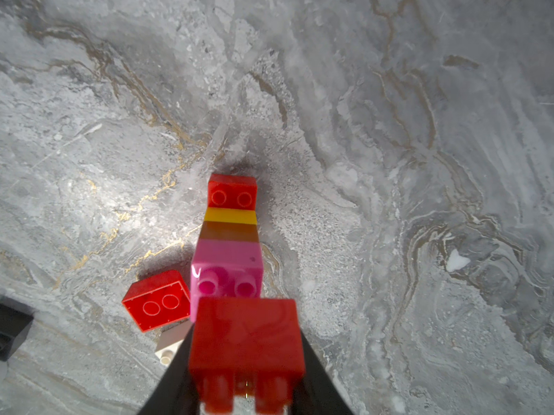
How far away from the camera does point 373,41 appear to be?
0.150 m

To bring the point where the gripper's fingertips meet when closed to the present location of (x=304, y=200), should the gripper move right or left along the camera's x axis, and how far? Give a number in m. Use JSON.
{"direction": "right", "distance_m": 0.032}

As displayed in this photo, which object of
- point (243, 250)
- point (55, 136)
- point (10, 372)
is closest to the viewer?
point (243, 250)

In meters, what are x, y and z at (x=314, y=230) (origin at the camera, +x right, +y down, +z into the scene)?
(0.028, 0.017, 0.191)

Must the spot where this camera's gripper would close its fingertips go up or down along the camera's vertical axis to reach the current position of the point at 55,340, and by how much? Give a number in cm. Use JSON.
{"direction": "down", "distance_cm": 6.5}

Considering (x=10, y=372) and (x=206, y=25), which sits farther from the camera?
(x=10, y=372)

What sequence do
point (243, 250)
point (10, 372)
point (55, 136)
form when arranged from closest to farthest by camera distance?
point (243, 250), point (55, 136), point (10, 372)

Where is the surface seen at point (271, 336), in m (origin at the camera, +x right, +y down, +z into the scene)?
(-0.002, 0.037, 0.073)

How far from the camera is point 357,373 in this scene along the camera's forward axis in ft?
0.862

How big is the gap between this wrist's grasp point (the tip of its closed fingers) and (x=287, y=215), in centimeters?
9.9

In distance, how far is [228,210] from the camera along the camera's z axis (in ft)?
0.465

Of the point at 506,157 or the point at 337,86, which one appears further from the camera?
the point at 506,157

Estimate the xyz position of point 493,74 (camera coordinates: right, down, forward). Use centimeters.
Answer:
(14.0, -8.2, 17.1)

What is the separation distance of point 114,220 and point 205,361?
0.142m

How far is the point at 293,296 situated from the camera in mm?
211

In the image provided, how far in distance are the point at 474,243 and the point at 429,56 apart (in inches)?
5.93

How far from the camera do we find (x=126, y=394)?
0.738ft

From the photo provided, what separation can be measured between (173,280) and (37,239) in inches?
4.29

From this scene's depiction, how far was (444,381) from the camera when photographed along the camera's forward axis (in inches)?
11.39

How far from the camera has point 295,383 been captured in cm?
7.0

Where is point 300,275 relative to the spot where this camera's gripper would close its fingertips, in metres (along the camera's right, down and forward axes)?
(0.030, 0.005, 0.109)

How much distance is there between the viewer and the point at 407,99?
16.7 cm

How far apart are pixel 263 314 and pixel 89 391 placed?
0.900 ft

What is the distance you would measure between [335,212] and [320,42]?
0.356 ft

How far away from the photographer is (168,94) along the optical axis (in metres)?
0.137

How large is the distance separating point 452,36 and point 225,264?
0.187 metres

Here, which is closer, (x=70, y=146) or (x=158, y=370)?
(x=70, y=146)
